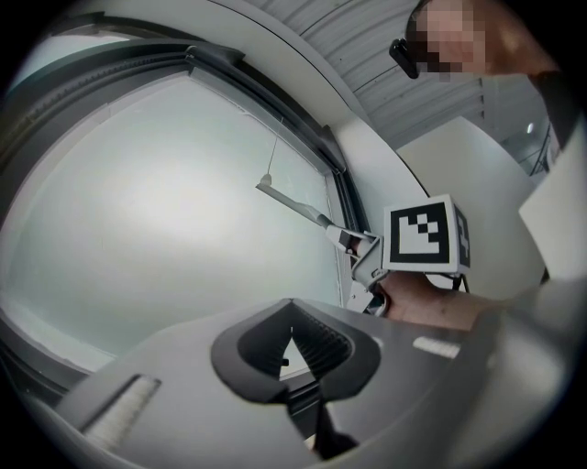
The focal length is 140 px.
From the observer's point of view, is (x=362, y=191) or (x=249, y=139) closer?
(x=249, y=139)

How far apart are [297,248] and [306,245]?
38 mm

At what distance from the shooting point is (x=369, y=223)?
517mm

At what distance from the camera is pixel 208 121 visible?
0.261 meters

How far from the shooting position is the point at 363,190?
1.916ft

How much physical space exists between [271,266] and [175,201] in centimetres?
19.8

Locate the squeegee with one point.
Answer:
[289,203]

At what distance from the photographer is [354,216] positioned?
49.5 cm

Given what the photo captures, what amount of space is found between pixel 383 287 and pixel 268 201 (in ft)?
0.922

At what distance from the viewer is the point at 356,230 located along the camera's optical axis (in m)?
0.457

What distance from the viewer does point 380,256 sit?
0.117 meters

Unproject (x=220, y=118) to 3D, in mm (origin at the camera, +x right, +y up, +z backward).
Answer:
(-208, 330, -295)

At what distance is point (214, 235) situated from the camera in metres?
0.200

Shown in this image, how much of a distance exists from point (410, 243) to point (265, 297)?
0.220 m

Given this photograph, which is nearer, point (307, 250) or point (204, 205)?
point (204, 205)

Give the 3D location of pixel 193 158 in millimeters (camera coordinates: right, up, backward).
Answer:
(-191, 146, -210)

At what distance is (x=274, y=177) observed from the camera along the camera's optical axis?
0.373 metres

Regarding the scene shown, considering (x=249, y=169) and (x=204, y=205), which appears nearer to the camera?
(x=204, y=205)
